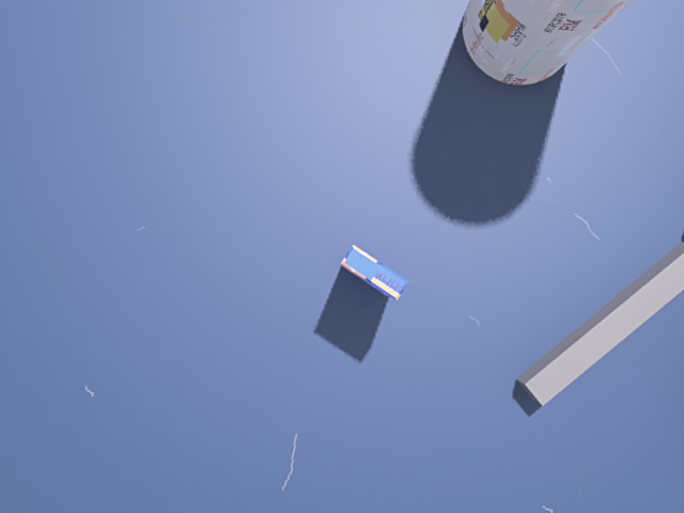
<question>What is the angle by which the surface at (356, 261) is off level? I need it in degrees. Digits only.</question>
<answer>0</answer>
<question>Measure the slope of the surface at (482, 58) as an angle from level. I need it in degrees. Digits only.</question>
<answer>90</answer>
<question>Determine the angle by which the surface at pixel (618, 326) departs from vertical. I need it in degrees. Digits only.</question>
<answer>90</answer>
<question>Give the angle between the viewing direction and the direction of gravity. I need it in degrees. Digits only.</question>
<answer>2</answer>
